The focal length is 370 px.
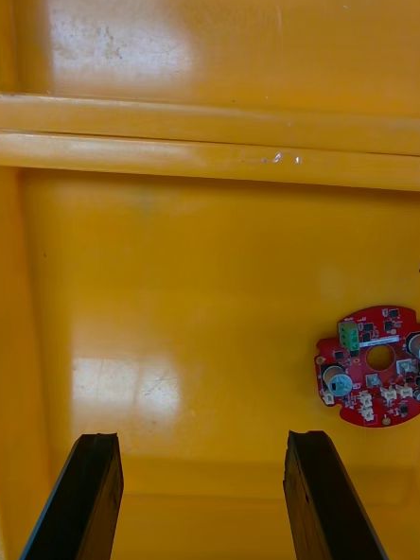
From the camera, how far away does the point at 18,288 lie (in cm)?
23.6

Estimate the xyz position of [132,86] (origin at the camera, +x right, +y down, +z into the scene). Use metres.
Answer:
(-0.044, -0.111, 0.209)

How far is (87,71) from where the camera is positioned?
20.6 centimetres

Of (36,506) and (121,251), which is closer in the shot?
(121,251)

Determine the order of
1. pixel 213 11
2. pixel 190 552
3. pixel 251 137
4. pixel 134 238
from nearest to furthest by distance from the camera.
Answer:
1. pixel 251 137
2. pixel 213 11
3. pixel 134 238
4. pixel 190 552

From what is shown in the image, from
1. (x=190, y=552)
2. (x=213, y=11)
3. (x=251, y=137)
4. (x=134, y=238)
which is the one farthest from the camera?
(x=190, y=552)

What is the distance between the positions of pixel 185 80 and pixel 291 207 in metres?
0.098

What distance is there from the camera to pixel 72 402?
284mm

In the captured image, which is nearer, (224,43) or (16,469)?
(224,43)

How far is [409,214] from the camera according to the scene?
236 mm

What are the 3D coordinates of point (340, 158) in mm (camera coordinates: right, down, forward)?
(57, -53, 161)

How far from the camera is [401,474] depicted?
1.025 feet

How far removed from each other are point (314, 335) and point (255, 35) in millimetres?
192

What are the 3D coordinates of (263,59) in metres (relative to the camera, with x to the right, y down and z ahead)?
(0.030, -0.124, 0.204)

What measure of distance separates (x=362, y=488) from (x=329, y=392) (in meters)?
0.124

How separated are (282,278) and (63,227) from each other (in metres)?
0.146

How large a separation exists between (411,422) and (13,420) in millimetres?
293

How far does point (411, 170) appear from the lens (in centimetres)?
16.3

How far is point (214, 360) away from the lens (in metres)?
0.271

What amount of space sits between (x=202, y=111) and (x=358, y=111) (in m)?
0.109

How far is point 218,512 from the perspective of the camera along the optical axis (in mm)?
311

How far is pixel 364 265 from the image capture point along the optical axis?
247mm
